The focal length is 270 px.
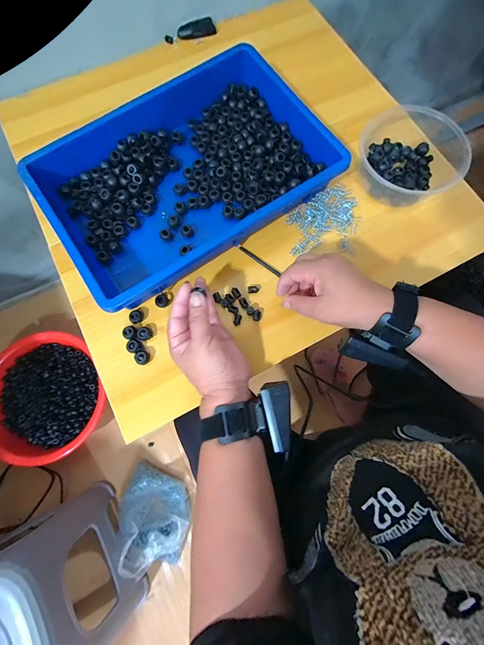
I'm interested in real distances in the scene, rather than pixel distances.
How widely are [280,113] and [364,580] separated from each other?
500mm

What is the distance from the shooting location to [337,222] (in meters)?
0.38

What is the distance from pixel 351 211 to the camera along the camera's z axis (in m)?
0.39

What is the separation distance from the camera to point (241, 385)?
29.3 cm

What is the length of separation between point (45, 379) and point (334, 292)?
74.9 cm

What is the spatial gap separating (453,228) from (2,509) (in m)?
1.12

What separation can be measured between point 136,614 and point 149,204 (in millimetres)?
904

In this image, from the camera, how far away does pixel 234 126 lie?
401 mm

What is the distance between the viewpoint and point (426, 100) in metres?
0.81

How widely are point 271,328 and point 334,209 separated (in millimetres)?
195

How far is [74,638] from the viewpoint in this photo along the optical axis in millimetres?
450

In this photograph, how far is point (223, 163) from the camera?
0.39m

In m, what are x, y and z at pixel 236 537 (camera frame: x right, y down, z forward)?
(-0.004, 0.173, 0.218)

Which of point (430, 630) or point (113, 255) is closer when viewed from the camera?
point (430, 630)

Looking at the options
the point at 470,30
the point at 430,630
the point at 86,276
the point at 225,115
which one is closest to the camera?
the point at 430,630

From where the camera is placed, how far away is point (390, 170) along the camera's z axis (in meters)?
0.39

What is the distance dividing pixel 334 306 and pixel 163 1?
1.954ft

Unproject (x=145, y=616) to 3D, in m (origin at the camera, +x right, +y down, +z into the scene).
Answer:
(-0.233, 0.710, 0.655)

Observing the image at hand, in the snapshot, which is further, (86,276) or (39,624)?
(39,624)

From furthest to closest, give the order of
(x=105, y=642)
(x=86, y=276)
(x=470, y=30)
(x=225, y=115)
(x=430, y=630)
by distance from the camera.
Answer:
(x=470, y=30) → (x=105, y=642) → (x=225, y=115) → (x=86, y=276) → (x=430, y=630)

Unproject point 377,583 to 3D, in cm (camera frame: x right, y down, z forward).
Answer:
(7.9, 15.1, 15.7)

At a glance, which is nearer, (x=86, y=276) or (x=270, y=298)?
(x=86, y=276)

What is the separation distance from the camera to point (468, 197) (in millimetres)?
384
